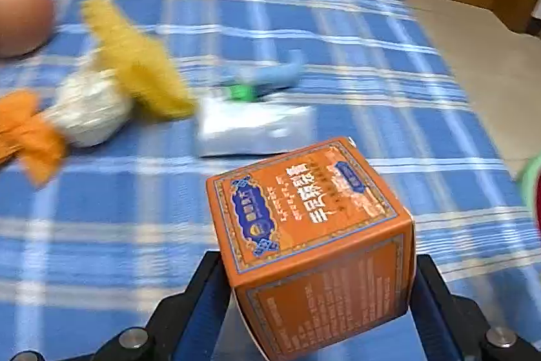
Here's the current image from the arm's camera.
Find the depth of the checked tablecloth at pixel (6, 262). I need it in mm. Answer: 154mm
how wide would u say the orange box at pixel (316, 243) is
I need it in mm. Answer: 46mm
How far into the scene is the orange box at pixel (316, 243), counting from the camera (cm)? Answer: 9.1cm
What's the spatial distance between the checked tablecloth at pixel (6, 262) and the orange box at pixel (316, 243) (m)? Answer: 0.180m
